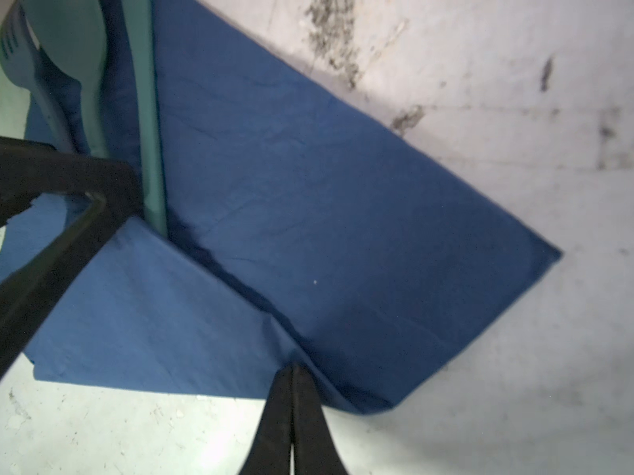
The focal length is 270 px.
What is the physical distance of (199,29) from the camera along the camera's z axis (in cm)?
8.6

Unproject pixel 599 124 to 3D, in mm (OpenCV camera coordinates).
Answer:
(64, -24, 68)

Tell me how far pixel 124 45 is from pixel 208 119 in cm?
4.6

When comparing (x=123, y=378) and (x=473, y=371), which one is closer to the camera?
(x=473, y=371)

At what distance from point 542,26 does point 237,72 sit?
0.081m

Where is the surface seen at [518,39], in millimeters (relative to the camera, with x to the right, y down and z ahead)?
(48, -45, 69)

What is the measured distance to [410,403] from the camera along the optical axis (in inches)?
3.56

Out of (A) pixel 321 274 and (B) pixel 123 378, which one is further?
(B) pixel 123 378

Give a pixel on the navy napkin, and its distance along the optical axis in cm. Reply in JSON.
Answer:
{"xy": [160, 321], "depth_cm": 10.6}

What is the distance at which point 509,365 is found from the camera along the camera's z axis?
0.265 feet

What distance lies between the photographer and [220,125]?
0.089 m

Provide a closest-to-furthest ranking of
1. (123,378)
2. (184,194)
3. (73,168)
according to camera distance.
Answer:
(73,168), (184,194), (123,378)

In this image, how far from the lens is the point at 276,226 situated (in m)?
0.089

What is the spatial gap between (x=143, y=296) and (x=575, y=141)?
0.144 m

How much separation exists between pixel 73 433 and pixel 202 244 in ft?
0.533

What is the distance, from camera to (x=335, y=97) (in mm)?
79

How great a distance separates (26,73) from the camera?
0.098 m

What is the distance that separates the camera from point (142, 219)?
98 millimetres
